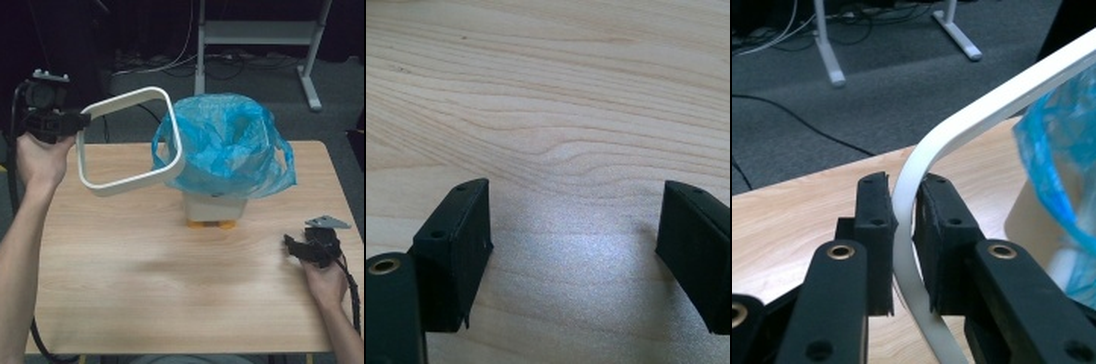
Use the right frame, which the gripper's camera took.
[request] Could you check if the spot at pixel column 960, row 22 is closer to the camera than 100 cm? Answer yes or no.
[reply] no
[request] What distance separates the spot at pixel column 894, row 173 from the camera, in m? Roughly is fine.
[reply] about 0.52 m
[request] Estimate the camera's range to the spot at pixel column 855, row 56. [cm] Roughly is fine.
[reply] about 173 cm
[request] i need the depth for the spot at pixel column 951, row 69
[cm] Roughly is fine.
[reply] about 174 cm
